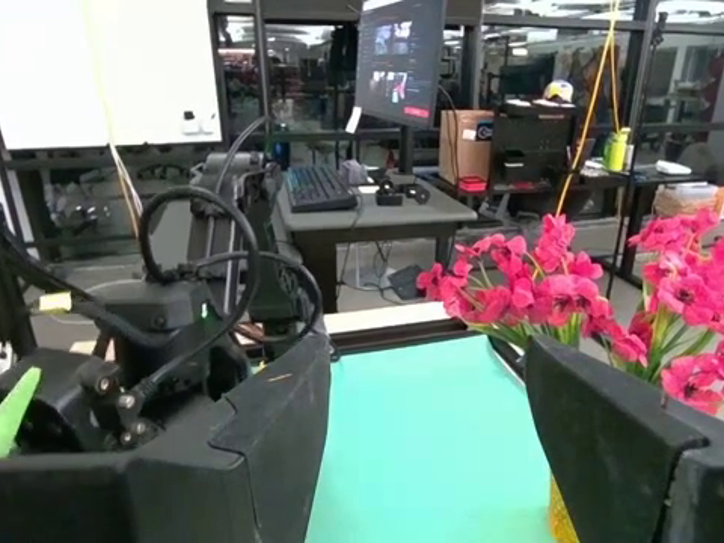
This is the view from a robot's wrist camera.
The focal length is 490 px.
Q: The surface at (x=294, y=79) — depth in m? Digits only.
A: 3.52
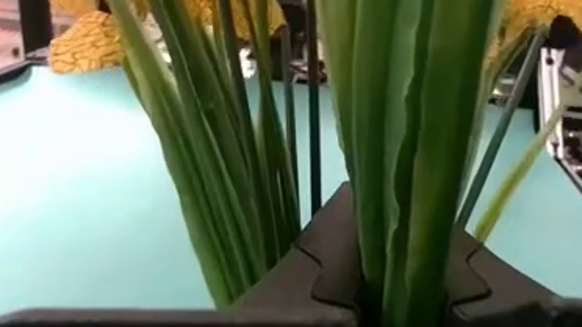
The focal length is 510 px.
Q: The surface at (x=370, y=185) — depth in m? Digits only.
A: 0.08
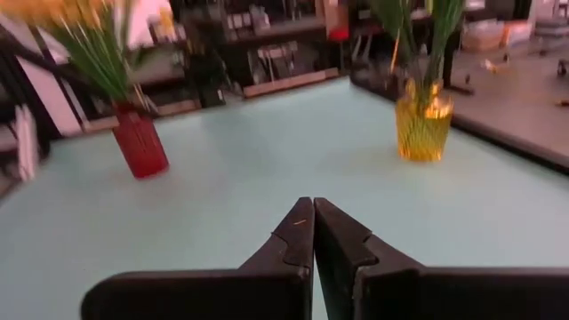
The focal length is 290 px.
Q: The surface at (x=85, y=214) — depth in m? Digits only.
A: 0.40
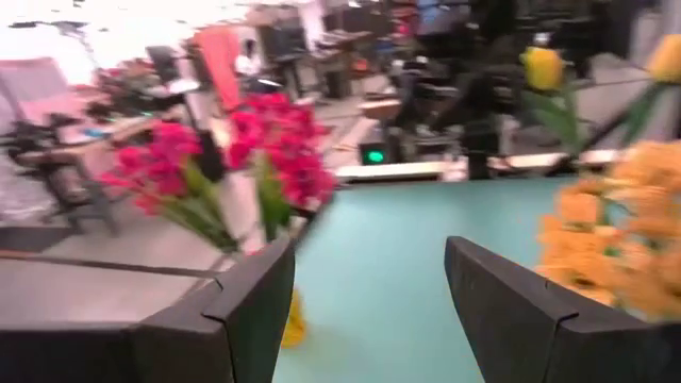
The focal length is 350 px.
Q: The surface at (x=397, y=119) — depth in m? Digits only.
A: 0.44
